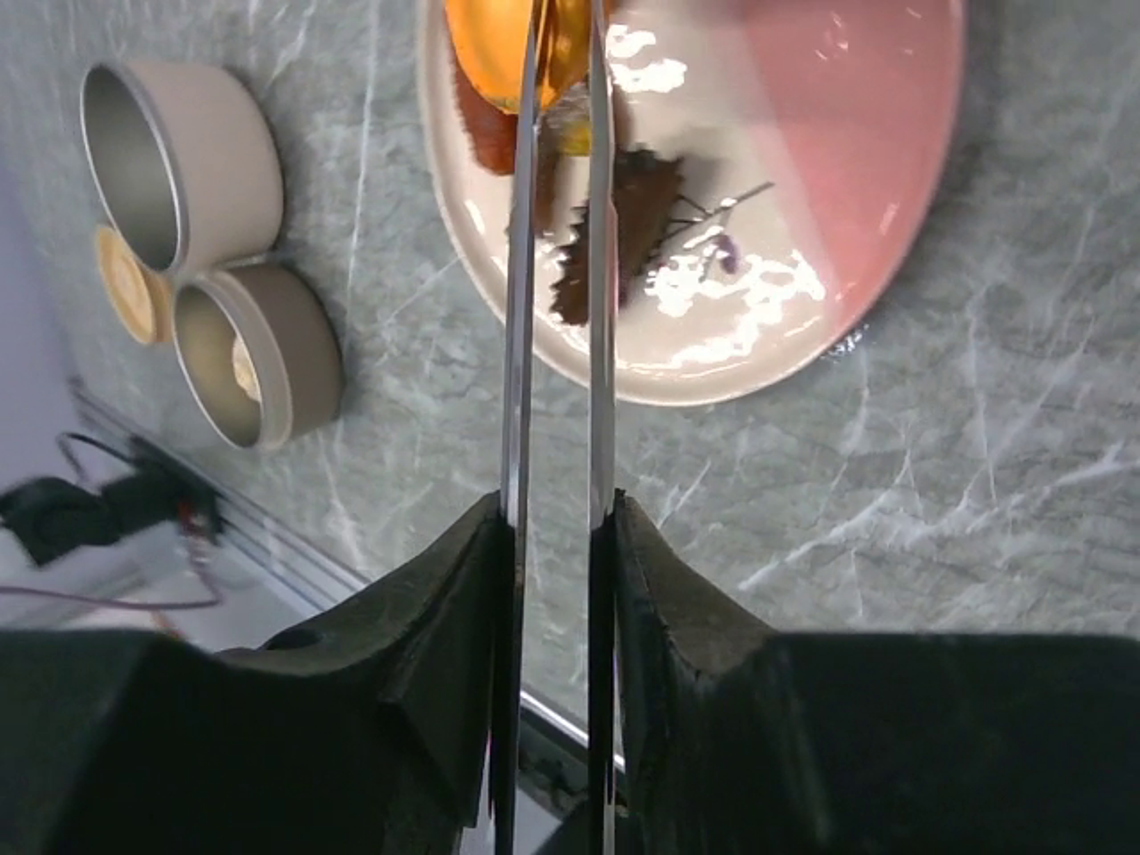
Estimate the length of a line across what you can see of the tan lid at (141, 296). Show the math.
True size ≈ 11.1 cm
Edge pixels: (100, 225), (167, 341)
Size in the image = sqrt((167 - 100)^2 + (341 - 225)^2) = 134 px
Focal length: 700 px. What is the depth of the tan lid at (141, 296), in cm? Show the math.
Distance from the camera = focal length * true size / size in the image = 700 * 11.1 / 134 = 58.0 cm
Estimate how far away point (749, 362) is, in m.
0.24
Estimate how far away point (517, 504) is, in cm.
14.2
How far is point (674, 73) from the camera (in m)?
0.23
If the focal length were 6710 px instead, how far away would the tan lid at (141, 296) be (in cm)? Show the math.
Distance from the camera = focal length * true size / size in the image = 6710 * 11.1 / 134 = 555.8 cm
